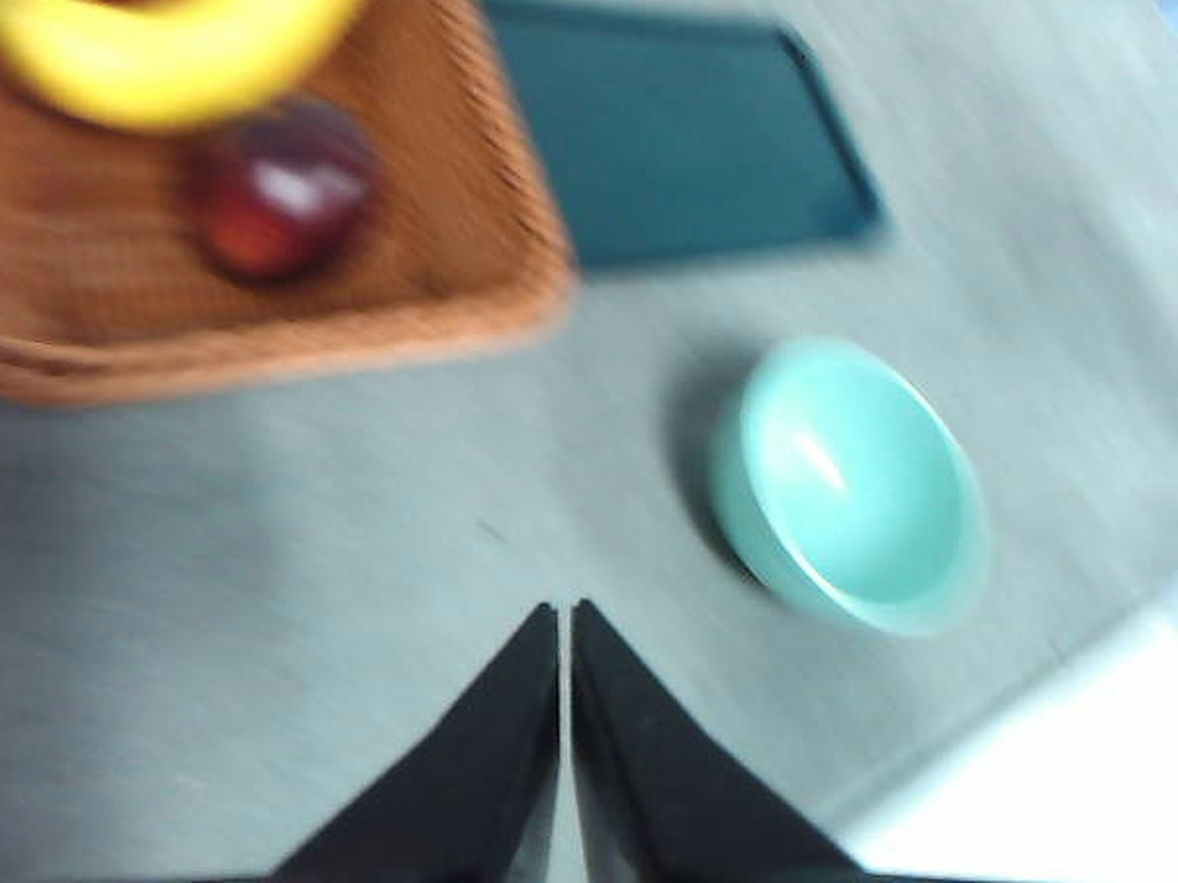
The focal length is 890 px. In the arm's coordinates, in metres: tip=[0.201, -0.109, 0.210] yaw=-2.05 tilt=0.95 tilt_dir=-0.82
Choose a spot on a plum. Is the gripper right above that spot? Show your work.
Plum: pixel (282, 186)
Where the gripper would land: (309, 790)
Gap right in the image ≈ -0.045 m
Gap up in the image ≈ 0.167 m
Image right, in the arm's axes = (cos(yaw), sin(yaw)) = (cos(-2.05), sin(-2.05)) = (-0.461, -0.887)
Image up, in the arm's axes = (-sin(yaw), cos(yaw)) = (0.887, -0.461)
Move = gap right × image right + gap up × image up = -0.045 × (-0.461, -0.887) + 0.167 × (0.887, -0.461) = (0.169, -0.037) m
New position = tip + move = (0.201, -0.109) + (0.169, -0.037) = (0.370, -0.146) m
Distance to move = √(0.169² + (-0.037)²) = 0.173 m
Lined up (within 0.02 m)? 0.173 ≥ 0.02, so no
